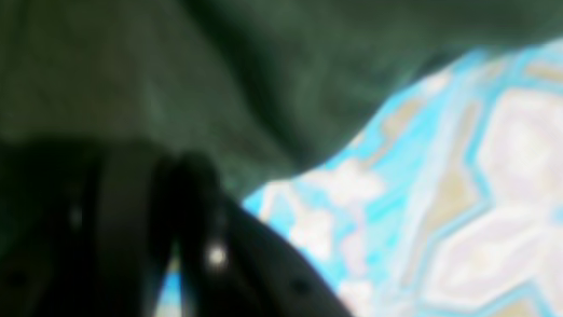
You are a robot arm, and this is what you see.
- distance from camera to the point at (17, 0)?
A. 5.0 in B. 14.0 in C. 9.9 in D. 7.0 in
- A
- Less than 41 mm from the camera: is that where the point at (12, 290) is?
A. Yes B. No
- B
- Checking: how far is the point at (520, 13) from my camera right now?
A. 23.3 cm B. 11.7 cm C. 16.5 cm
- C
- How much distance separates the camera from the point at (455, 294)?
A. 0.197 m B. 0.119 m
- A
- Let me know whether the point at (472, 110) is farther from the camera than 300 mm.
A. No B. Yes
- A
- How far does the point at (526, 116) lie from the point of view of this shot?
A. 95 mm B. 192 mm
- B
